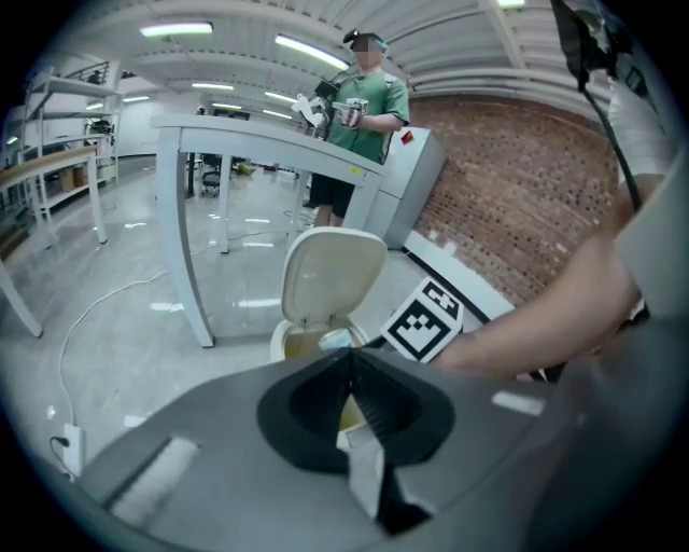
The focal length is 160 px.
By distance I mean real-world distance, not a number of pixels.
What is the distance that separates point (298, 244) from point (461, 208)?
2.04 meters

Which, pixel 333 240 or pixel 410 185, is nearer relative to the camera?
pixel 333 240

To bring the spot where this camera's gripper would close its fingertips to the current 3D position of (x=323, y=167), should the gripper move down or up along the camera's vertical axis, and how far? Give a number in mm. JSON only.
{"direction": "up", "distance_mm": 294}

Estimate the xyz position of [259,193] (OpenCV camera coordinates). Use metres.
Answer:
(-1.454, -1.276, 2.382)

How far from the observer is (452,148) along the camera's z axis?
5.023 feet

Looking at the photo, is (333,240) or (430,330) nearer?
(430,330)

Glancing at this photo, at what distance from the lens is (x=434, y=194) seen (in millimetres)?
1831

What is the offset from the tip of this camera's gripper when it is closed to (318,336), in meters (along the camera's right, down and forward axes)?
(-0.074, 0.101, 0.243)

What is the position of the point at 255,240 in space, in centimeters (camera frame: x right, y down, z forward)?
(-74.9, -23.6, 122.0)

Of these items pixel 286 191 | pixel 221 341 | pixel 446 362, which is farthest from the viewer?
pixel 286 191

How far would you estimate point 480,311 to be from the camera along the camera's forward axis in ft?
4.55

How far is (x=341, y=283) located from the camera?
0.960ft

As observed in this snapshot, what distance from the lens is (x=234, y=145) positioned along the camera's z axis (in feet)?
0.76

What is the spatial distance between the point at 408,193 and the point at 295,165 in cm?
168.0

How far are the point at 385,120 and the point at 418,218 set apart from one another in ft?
5.37

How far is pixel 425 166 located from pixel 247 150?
6.244 feet

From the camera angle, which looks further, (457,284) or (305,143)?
(457,284)

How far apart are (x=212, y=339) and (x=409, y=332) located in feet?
2.40

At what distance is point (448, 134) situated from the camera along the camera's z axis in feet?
5.04

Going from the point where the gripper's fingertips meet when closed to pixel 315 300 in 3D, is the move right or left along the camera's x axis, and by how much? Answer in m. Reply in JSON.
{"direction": "left", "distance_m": 0.067}

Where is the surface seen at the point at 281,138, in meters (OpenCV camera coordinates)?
(-0.134, -0.268, 0.265)

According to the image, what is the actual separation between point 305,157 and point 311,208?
242.8 centimetres

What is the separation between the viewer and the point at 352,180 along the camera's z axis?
39.2 centimetres

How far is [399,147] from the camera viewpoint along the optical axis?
5.030 ft

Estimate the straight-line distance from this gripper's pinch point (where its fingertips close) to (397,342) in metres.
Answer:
0.09

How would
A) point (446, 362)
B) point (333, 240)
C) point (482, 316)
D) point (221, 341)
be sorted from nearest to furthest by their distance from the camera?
point (446, 362), point (333, 240), point (221, 341), point (482, 316)

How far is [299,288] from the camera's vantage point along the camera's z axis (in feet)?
0.88
